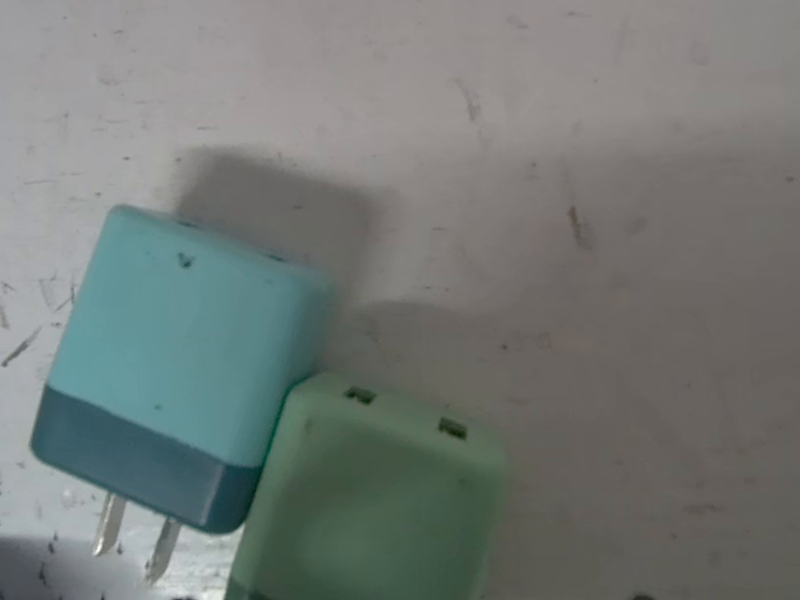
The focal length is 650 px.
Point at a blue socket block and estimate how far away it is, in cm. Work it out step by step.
Position in the image: (193, 335)
Opposite edges: (129, 500), (231, 240)
Size in pixels = √((231 − 129)² + (500 − 240)²) = 279 px
Real size ≈ 4.4 cm
Distance from the camera = focal length × real size ÷ size in pixels = 650 × 4.4 ÷ 279 = 10.3 cm
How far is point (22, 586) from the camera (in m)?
0.142
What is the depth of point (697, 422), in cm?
12.5
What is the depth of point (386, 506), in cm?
10.5
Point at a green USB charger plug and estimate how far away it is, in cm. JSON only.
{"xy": [379, 496], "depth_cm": 10.4}
